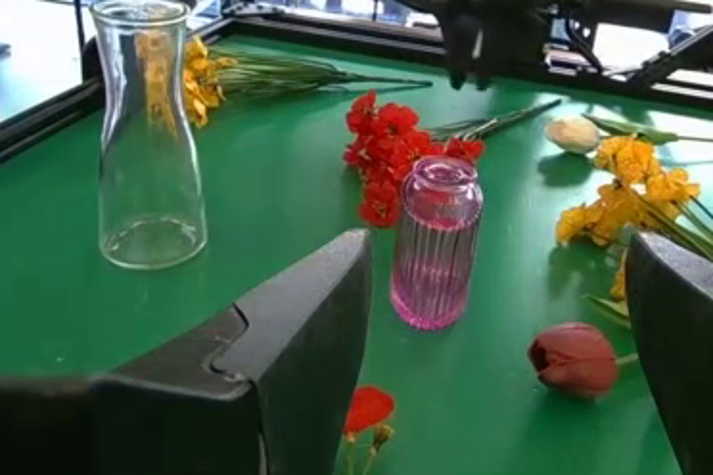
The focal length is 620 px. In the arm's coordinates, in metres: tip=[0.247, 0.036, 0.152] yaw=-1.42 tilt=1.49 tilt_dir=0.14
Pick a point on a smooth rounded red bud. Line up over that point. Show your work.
Smooth rounded red bud: at (570, 353)
Spot straight below the gripper: below the image
Offset right in the image ≈ 0.068 m
Offset up in the image ≈ 0.143 m
Image right, in the arm's axes = (cos(yaw), sin(yaw)) = (cos(-1.42), sin(-1.42)) = (0.150, -0.989)
Image up, in the arm's axes = (-sin(yaw), cos(yaw)) = (0.989, 0.150)
Move = offset right × image right + offset up × image up = 0.068 × (0.150, -0.989) + 0.143 × (0.989, 0.150) = (0.152, -0.046) m
Target = tip + move = (0.247, 0.036) + (0.152, -0.046) = (0.399, -0.010) m
Distance to move = √(0.152² + (-0.046)²) = 0.159 m
Lined up before the move (within 0.02 m)? 0.159 ≥ 0.02, so no
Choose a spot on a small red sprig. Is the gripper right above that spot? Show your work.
Small red sprig: at (391, 144)
Spot straight below the gripper: below the image
Offset right in the image ≈ -0.034 m
Offset up in the image ≈ 0.300 m
Image right, in the arm's axes = (cos(yaw), sin(yaw)) = (cos(-1.42), sin(-1.42)) = (0.150, -0.989)
Image up, in the arm's axes = (-sin(yaw), cos(yaw)) = (0.989, 0.150)
Move = offset right × image right + offset up × image up = -0.034 × (0.150, -0.989) + 0.300 × (0.989, 0.150) = (0.292, 0.079) m
Target = tip + move = (0.247, 0.036) + (0.292, 0.079) = (0.539, 0.115) m
Distance to move = √(0.292² + 0.079²) = 0.302 m
Lined up (within 0.02 m)? 0.302 ≥ 0.02, so no
